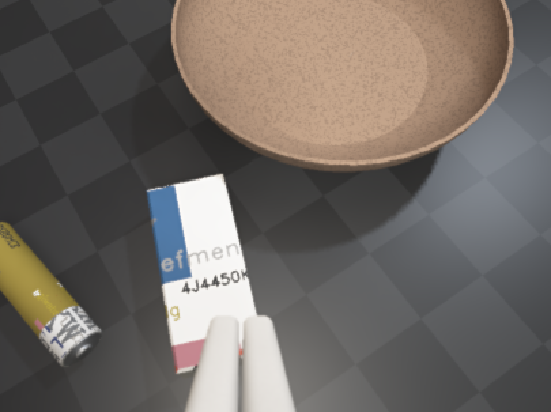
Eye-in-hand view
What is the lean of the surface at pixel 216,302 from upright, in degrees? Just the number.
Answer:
90
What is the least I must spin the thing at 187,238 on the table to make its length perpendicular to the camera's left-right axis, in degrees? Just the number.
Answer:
17
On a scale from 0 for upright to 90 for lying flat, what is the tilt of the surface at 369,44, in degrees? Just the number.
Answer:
90
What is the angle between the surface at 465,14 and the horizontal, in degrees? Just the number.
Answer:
49
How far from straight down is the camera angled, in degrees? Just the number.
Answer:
24
